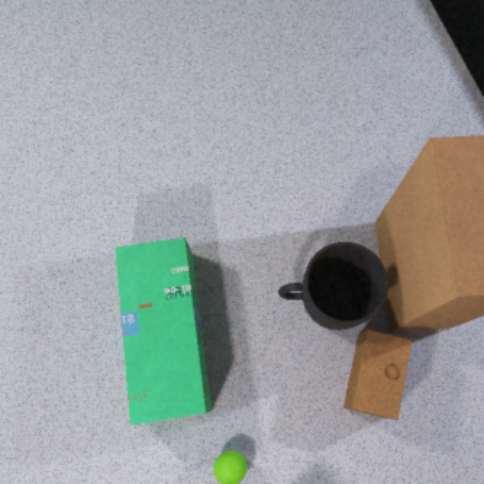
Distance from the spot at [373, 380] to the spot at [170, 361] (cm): 23.6
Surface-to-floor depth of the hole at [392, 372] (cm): 0.4
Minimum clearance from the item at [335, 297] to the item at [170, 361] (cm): 10.2
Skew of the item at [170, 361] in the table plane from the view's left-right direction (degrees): 82
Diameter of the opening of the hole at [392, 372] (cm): 2.0
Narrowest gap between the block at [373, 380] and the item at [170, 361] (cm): 16.6
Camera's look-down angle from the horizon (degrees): 73
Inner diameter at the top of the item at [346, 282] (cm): 9.0
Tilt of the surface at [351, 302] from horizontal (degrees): 0
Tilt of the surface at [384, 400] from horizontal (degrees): 0
